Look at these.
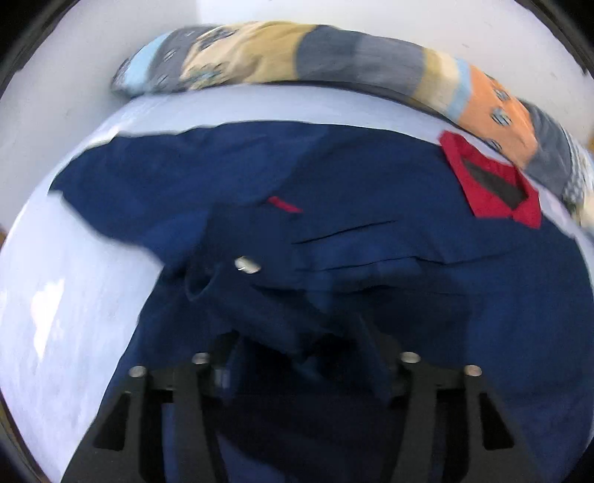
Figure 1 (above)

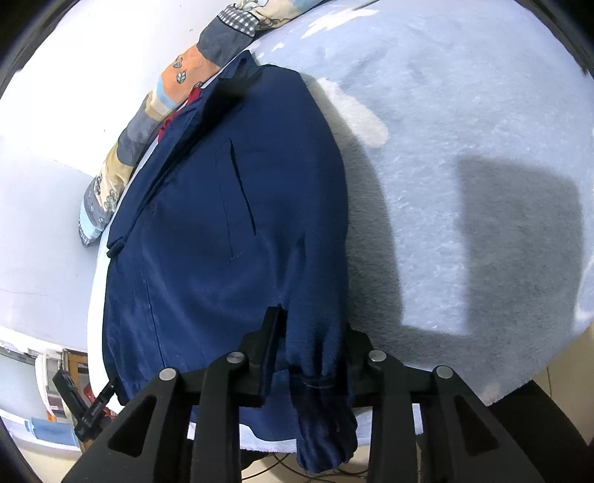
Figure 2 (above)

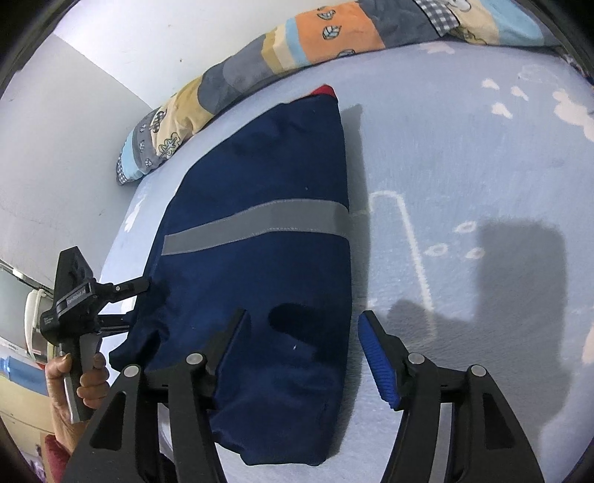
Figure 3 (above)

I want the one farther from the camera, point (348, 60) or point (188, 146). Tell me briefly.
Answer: That would be point (188, 146).
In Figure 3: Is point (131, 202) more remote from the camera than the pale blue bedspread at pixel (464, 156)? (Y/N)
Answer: Y
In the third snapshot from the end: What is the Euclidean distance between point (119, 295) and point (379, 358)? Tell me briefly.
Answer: 214 mm or so.
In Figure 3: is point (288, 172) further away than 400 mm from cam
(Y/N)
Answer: N
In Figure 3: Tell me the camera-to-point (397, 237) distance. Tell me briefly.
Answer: The depth is 164 mm.
